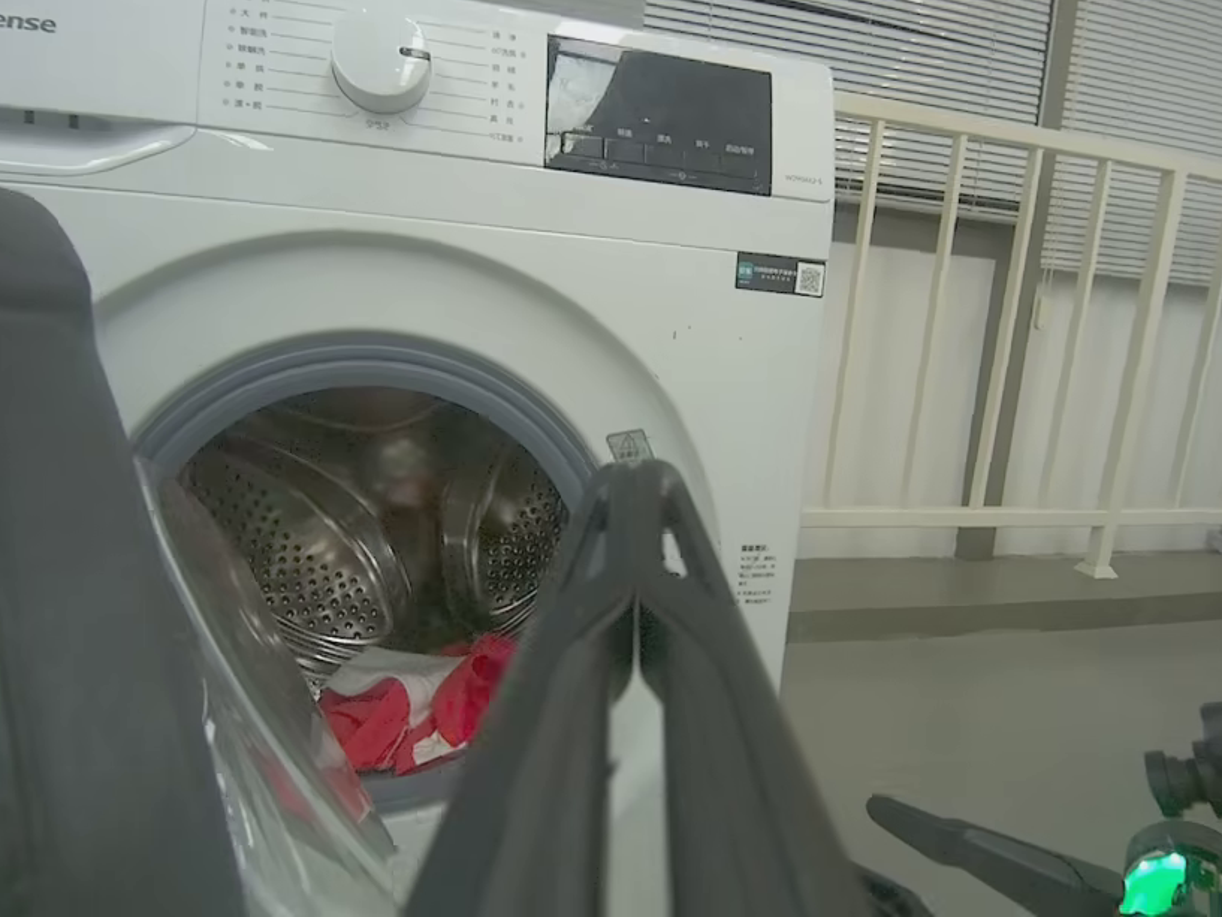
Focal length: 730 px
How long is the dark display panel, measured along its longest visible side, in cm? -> That's around 14.6 centimeters.
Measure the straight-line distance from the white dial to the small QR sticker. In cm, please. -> Around 27.6 centimeters, point to point.
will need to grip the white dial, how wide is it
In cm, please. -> Roughly 5.4 centimeters.
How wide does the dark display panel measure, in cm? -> Looks like 8.0 centimeters.
